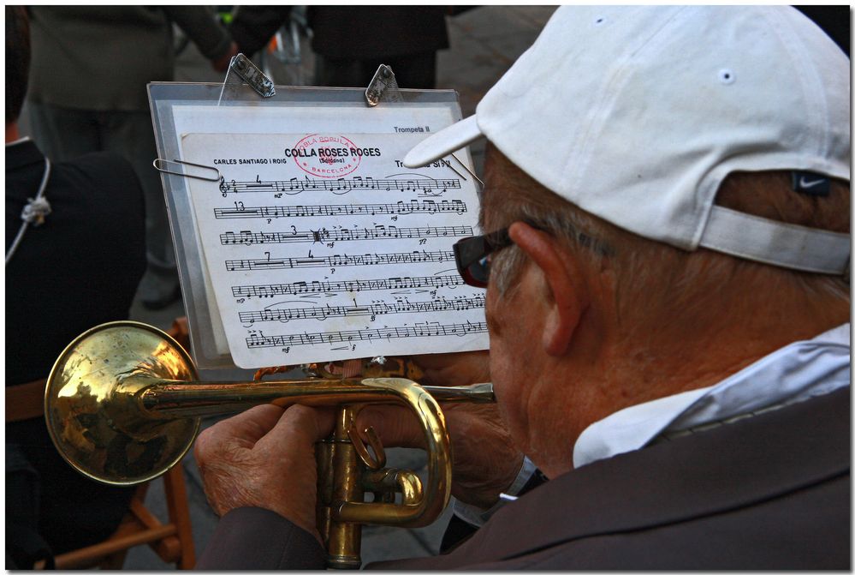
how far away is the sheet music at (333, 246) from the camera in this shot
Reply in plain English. The camera is 99cm from the sheet music at (333, 246).
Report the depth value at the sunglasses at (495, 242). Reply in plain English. 87cm or so.
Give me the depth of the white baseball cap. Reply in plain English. Maybe 79cm.
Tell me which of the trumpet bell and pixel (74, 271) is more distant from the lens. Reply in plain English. pixel (74, 271)
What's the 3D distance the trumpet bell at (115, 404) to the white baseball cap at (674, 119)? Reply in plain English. Just about 49cm.
